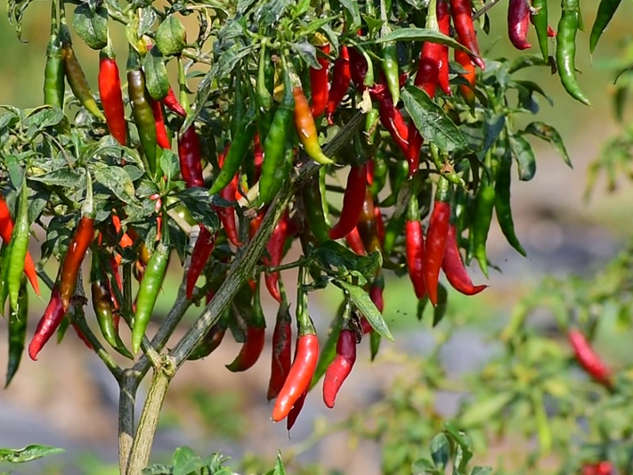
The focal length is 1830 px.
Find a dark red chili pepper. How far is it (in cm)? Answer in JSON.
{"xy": [300, 363], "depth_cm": 108.5}
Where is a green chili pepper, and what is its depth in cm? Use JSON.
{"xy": [569, 30], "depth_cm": 104.7}
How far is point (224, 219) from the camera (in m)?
1.072
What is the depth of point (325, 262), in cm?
104.7
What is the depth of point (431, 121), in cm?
98.8
